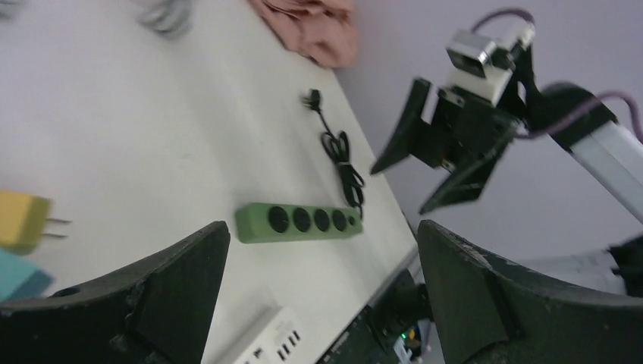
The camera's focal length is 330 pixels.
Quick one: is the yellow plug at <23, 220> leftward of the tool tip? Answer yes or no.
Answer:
yes
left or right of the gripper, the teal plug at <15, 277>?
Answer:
left
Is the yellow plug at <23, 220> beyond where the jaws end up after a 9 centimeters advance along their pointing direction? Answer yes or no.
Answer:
no
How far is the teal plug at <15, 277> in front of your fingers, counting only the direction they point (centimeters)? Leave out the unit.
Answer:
0.9
